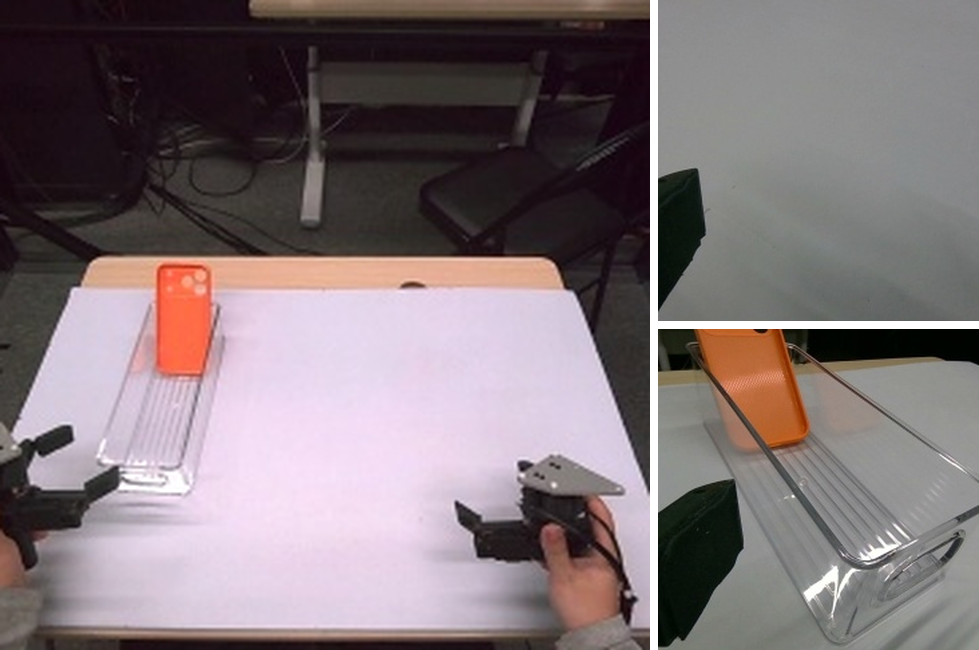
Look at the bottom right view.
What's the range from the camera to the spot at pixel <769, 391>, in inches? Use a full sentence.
The spot at pixel <769, 391> lies at roughly 11.2 inches from the camera.
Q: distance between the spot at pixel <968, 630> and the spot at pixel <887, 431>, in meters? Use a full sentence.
The straight-line distance between the spot at pixel <968, 630> and the spot at pixel <887, 431> is 0.139 meters.
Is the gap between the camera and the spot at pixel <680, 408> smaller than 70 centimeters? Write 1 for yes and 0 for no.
1
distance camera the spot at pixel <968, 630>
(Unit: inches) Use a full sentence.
Seen from the camera, the spot at pixel <968, 630> lies at a depth of 6.0 inches.
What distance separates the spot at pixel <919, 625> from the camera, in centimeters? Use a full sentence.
In camera coordinates, the spot at pixel <919, 625> has a depth of 15.4 centimeters.
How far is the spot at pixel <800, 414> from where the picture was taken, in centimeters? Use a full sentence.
From the lens, the spot at pixel <800, 414> is about 29.0 centimeters away.
